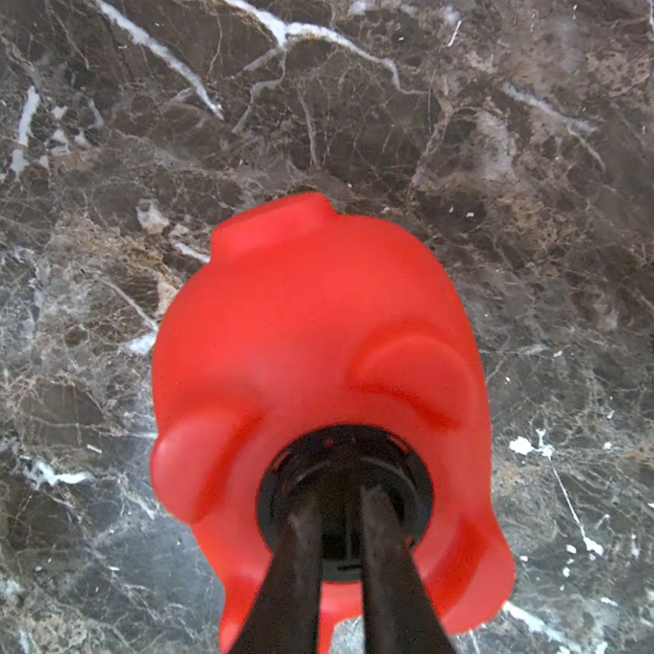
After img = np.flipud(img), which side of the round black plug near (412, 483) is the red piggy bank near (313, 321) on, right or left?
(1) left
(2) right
1
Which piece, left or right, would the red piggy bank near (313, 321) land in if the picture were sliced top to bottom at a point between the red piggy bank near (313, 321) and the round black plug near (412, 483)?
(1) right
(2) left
2
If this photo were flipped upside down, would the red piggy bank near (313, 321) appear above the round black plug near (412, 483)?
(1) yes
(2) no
2
